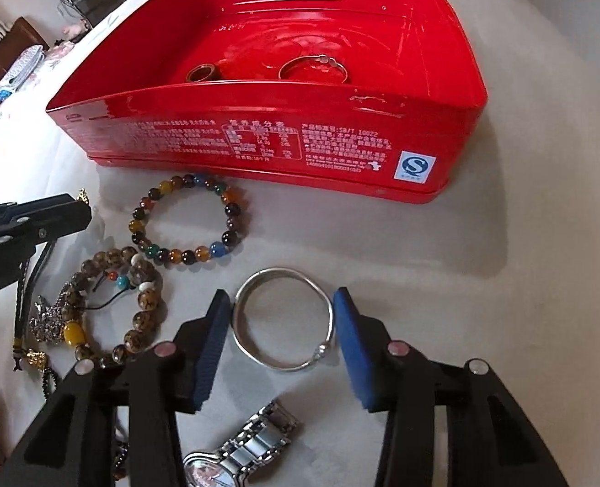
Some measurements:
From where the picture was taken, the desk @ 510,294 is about 11.3 centimeters away.
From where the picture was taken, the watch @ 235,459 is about 8.8 centimeters away.
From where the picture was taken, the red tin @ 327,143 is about 10.9 centimeters away.
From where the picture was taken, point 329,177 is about 13.0 centimeters away.
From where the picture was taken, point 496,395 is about 5.5 centimeters away.
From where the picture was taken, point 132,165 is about 16.0 centimeters away.
